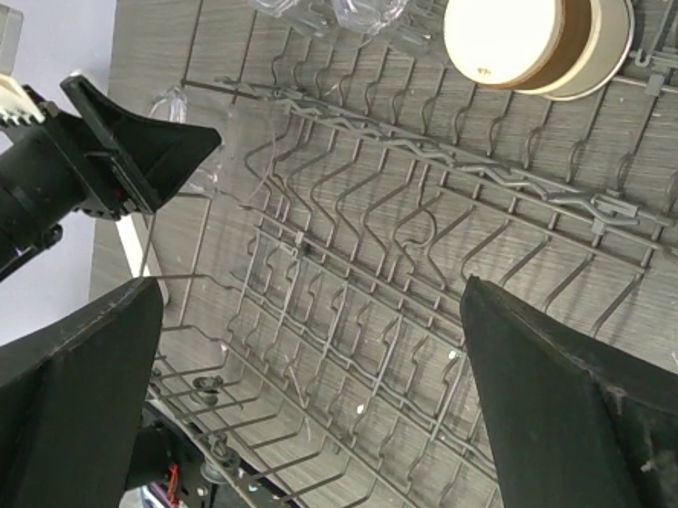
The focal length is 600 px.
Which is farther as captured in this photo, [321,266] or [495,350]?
[321,266]

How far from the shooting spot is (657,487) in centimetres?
6.8

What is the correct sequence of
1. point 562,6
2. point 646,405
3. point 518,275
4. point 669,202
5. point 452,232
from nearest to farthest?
1. point 646,405
2. point 562,6
3. point 669,202
4. point 518,275
5. point 452,232

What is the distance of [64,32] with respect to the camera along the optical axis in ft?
2.593

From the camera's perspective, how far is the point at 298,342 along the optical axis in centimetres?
54.8

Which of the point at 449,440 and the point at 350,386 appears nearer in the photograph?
the point at 449,440

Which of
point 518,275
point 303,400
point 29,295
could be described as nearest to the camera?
point 518,275

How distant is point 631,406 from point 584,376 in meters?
0.013

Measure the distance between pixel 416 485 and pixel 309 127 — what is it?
0.306 metres

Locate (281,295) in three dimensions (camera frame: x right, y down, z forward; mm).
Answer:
(-54, 38, 562)

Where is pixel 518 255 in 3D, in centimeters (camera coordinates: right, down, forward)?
(11.8, 0.1, 40.0)

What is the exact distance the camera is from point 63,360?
93mm

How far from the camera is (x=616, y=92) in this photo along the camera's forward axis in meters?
0.351

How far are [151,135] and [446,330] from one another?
24.9 cm

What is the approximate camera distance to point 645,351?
1.149ft

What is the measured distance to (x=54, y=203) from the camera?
36.9 cm

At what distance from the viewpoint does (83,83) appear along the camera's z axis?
34.9cm

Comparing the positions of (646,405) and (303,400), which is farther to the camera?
(303,400)

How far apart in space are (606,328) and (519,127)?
0.137 m

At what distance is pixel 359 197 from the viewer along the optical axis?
0.492 m

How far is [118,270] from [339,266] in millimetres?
410

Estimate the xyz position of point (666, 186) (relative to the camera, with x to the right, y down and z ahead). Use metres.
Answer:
(0.183, -0.038, 0.337)

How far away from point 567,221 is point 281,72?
30.0cm
